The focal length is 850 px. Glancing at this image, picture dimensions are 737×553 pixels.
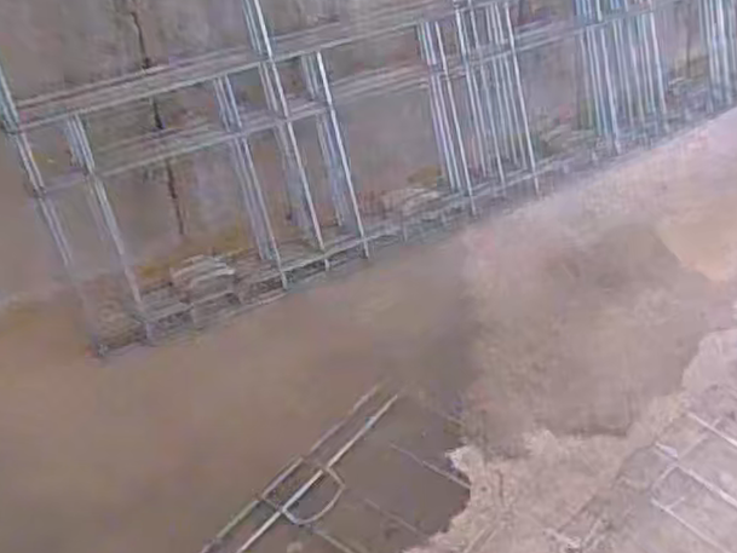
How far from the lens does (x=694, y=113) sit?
1477 mm

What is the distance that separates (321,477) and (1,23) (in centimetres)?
58.9

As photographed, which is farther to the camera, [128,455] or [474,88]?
[474,88]

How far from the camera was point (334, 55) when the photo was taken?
116.7 centimetres

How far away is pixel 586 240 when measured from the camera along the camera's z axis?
1193 millimetres

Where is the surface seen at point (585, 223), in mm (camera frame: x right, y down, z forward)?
(315, -77, 1224)

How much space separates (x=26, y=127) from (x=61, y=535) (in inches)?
17.34

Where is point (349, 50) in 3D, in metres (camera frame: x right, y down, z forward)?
(-0.026, -0.311, 1.170)

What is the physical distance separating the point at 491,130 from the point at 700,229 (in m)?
0.333

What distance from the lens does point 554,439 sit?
89.0cm

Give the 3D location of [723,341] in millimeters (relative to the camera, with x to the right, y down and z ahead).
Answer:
(424, 78, 1000)

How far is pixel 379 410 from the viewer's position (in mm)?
926

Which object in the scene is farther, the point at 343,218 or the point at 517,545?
the point at 343,218

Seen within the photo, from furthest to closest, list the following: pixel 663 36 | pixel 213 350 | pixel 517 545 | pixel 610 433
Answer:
pixel 663 36, pixel 213 350, pixel 610 433, pixel 517 545

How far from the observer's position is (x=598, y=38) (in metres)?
1.350

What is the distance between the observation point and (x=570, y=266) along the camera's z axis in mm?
1149

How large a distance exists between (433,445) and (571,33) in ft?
2.508

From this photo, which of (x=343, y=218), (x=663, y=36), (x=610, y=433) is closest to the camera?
(x=610, y=433)

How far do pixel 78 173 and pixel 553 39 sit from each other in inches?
29.70

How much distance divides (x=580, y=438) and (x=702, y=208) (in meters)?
0.529

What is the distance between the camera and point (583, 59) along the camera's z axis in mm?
1350

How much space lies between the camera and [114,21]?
1021 millimetres

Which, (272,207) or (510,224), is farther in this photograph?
(510,224)
